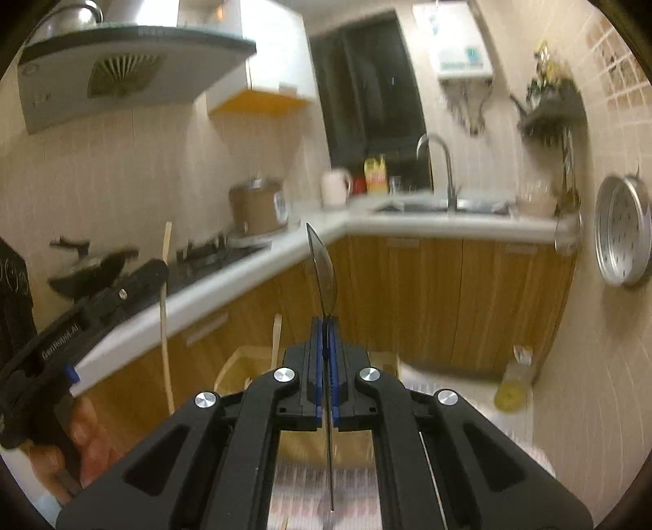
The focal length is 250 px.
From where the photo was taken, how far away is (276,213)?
1.07 m

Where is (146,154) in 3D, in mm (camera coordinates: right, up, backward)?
(-802, 500, -823)

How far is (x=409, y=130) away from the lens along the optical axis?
51.94 inches

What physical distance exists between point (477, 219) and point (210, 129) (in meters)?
1.32

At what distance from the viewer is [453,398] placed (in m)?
0.06

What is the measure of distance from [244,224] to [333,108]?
113.0 cm

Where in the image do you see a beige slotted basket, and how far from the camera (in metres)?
(228, 373), 0.251 metres

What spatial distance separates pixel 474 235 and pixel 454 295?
0.28 meters

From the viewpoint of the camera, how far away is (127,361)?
386 mm

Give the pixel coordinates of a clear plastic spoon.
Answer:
(324, 269)

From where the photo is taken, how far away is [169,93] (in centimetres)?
75.8

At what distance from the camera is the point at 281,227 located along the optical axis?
43.21 inches

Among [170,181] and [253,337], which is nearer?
[253,337]

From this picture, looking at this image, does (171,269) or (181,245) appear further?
(181,245)

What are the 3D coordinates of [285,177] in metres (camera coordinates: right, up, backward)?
(-0.271, 0.586, -1.578)

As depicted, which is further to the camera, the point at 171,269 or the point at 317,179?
the point at 317,179

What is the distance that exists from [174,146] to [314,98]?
821mm

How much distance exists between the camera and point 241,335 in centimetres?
68.8

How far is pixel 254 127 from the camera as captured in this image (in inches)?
51.58
